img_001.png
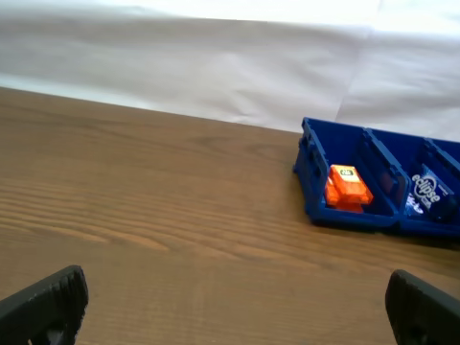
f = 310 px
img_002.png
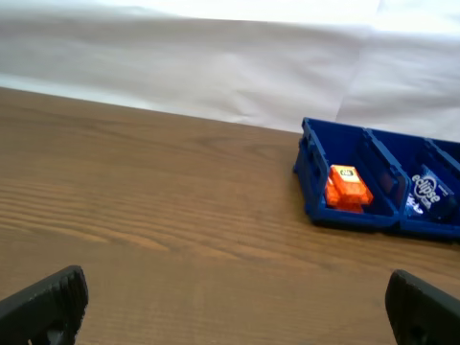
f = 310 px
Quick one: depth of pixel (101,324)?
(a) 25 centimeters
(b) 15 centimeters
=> a
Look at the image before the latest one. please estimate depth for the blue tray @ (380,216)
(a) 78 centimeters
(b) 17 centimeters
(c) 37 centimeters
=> c
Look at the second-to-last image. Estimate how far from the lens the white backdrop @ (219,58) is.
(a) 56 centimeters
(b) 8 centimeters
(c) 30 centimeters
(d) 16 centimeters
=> a
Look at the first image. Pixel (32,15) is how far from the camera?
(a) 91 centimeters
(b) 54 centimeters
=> b
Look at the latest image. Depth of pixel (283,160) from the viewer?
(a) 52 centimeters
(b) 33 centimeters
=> a
